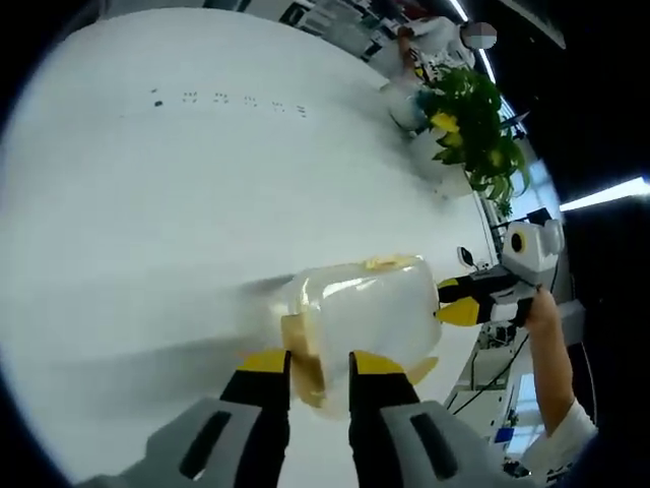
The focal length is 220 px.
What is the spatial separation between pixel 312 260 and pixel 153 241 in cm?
15.4

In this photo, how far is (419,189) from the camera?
1.502ft

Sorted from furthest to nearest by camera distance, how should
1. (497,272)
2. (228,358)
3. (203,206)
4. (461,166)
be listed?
(461,166), (497,272), (203,206), (228,358)

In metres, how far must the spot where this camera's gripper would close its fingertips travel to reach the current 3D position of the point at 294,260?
0.097

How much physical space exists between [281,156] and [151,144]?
0.153 meters

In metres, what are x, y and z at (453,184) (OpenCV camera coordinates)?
(0.330, -0.169, 0.442)

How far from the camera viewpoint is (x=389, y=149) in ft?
1.389

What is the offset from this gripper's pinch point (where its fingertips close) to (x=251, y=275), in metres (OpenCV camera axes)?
(-0.058, -0.031, 0.055)

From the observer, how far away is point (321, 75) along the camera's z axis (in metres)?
0.372

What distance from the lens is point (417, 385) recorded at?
10.96 inches

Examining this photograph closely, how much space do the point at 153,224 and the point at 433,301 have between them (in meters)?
0.278

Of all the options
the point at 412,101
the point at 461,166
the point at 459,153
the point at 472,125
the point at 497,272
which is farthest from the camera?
the point at 412,101

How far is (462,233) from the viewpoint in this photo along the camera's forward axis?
61.1cm

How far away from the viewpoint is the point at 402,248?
0.333 metres

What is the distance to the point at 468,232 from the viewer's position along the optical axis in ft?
2.224

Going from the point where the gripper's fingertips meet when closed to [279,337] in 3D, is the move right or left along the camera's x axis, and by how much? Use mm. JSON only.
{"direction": "left", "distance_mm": 35}

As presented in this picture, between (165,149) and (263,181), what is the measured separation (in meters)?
0.114

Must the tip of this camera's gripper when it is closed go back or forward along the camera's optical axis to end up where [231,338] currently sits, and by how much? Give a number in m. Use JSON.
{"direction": "forward", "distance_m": 0.029}

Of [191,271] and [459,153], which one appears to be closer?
[191,271]

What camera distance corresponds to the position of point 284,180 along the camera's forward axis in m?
0.229

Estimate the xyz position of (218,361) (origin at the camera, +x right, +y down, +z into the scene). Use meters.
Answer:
(-0.082, 0.087, 0.141)

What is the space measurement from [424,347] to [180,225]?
10.17 inches

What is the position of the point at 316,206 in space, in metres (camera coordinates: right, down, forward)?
(-0.006, -0.052, 0.245)

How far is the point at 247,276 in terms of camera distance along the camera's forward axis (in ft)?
0.581

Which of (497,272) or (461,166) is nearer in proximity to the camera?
(497,272)

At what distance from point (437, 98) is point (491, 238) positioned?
3.939 feet

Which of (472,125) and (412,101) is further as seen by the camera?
(412,101)
